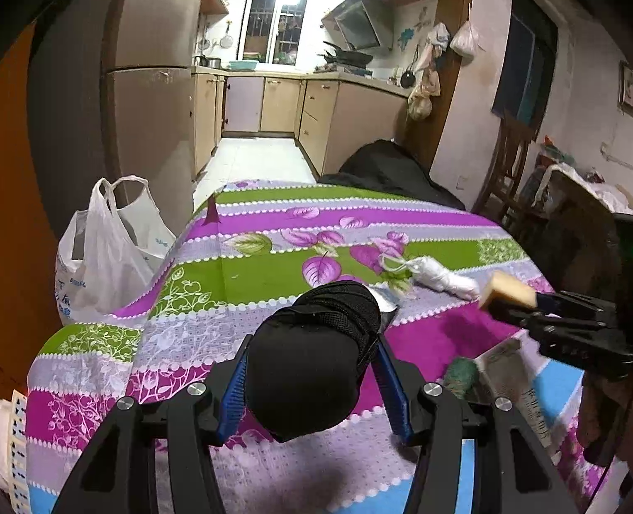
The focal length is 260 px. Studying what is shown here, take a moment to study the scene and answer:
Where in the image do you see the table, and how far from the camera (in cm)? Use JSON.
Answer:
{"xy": [249, 277], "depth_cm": 23.4}

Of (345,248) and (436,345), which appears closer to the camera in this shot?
(436,345)

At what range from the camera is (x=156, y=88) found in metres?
0.52

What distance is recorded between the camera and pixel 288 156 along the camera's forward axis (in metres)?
2.19

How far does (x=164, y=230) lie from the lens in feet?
1.85

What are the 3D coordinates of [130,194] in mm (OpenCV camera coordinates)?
(-490, -176, 528)

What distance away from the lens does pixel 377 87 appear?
1243 millimetres

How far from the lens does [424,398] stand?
6.5 cm

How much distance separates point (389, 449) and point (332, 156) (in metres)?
1.60

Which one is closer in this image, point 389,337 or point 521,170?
point 389,337

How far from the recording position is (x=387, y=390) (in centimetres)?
8.3

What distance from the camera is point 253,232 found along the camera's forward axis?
11.53 inches

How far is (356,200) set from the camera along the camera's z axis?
401mm

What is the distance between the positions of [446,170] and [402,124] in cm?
40.8

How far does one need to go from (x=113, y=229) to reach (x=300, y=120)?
2.34 m

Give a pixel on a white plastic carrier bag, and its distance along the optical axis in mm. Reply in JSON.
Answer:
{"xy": [104, 257], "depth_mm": 343}

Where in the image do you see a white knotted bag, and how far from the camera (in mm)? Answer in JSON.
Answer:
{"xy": [440, 277], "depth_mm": 250}

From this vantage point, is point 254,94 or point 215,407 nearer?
point 215,407

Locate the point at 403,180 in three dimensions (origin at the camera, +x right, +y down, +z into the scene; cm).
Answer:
(42.4, -37.6, 115.9)

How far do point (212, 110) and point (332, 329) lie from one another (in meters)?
2.09
